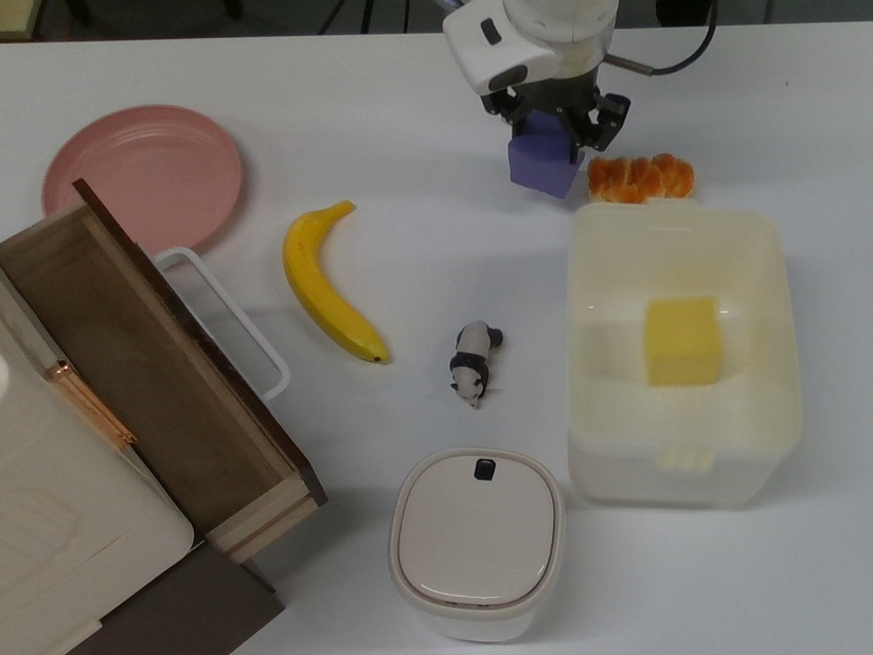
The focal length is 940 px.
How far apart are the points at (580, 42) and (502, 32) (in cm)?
5.9
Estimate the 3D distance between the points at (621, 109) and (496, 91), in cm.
11.7
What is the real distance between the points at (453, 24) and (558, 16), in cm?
9.2
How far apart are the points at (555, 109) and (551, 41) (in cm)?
12.9
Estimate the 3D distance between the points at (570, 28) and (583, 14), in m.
0.014
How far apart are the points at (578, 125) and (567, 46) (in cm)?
15.5
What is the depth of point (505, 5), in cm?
70.5
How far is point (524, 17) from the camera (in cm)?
68.9
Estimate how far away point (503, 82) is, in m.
0.725
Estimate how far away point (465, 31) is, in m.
0.716
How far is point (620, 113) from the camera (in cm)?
82.8
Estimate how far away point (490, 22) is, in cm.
71.3
